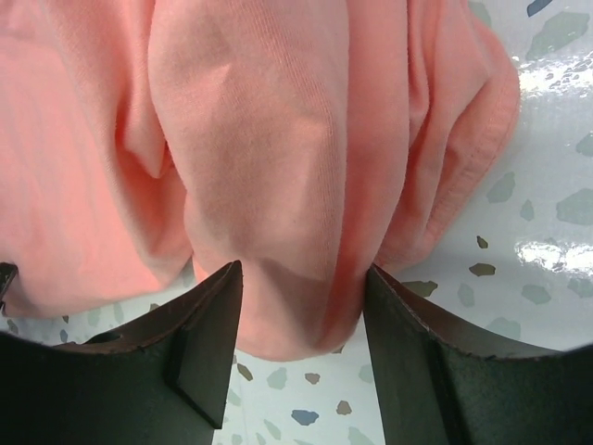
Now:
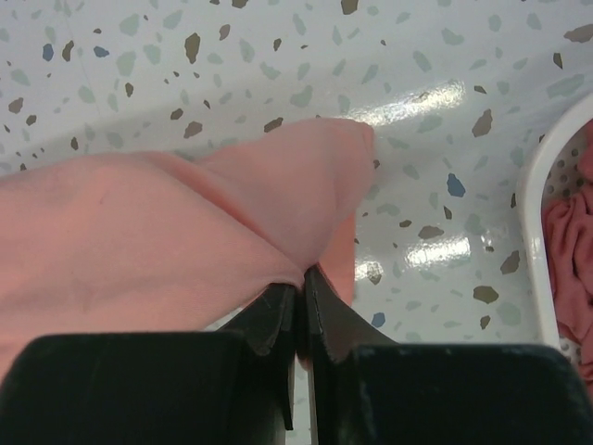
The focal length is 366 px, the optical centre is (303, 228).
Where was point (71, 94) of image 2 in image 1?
out of view
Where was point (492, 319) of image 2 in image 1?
out of view
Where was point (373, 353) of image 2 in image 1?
on the gripper
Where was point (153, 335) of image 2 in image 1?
on the gripper
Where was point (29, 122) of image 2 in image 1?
out of view
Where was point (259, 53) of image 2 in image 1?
out of view
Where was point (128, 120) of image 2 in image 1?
out of view
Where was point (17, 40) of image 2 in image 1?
out of view
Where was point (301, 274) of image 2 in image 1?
on the gripper
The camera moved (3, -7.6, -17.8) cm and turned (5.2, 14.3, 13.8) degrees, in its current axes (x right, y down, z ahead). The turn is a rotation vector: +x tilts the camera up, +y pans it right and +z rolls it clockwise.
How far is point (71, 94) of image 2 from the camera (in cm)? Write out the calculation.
In image 1: out of view, so can't triangulate
Depth by eye ≈ 34.8 cm
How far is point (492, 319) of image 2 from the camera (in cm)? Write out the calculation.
In image 1: out of view, so can't triangulate
Depth by eye ≈ 32.1 cm
